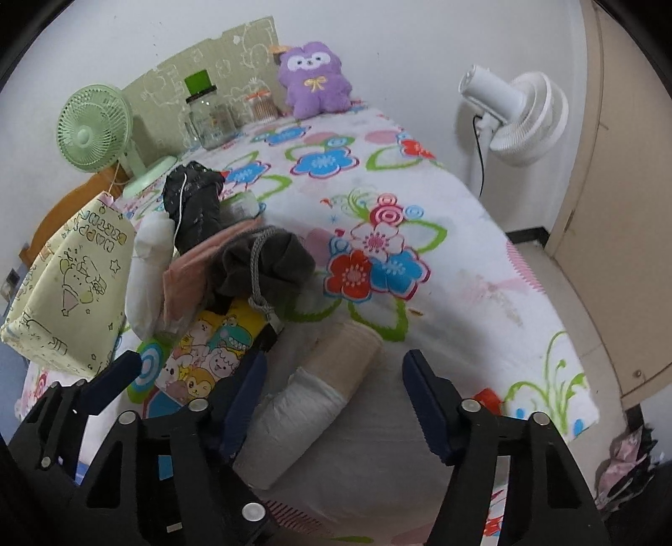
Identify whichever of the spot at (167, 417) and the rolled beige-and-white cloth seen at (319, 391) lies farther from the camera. The rolled beige-and-white cloth seen at (319, 391).
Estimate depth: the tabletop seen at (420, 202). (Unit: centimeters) 20.1 cm.
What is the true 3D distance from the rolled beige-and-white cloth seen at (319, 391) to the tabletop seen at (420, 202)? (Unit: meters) 0.170 m.
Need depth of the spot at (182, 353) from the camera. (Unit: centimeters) 12.4 cm.
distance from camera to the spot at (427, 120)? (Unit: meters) 0.589 m.
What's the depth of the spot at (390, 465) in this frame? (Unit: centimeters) 9.4 cm.
